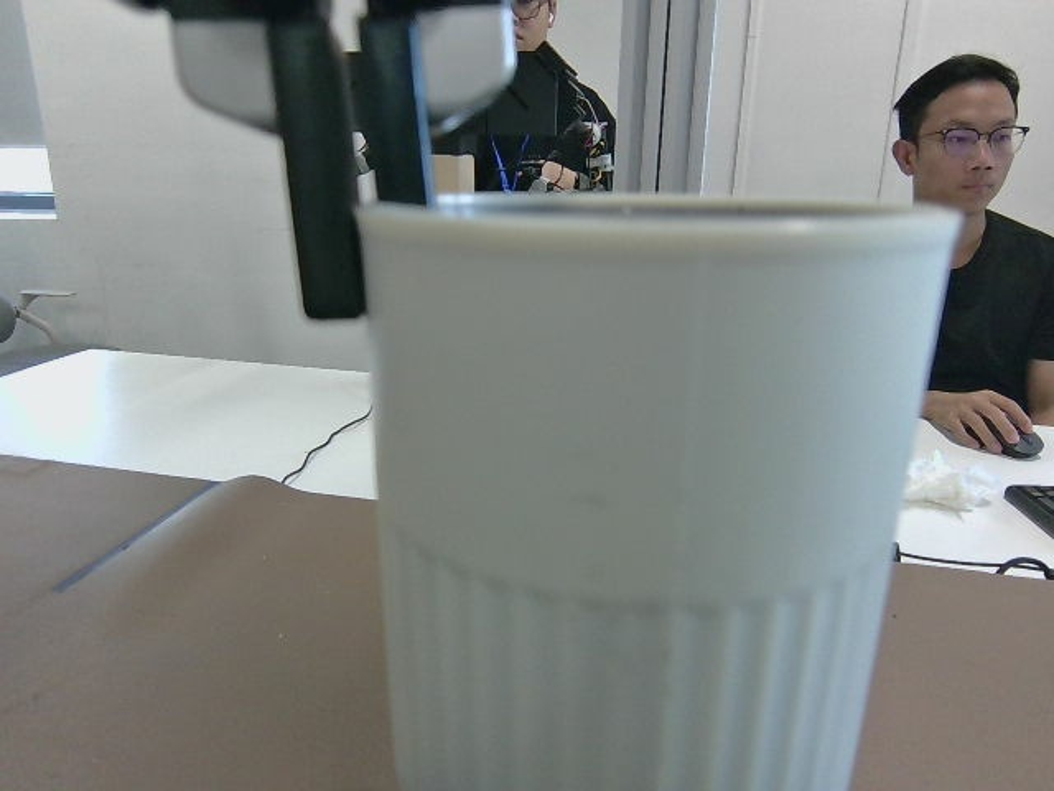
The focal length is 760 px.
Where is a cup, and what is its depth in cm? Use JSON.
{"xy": [649, 399], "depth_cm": 14.3}
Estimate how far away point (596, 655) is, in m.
0.17
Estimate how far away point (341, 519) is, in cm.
64.7
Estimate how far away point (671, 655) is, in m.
0.16
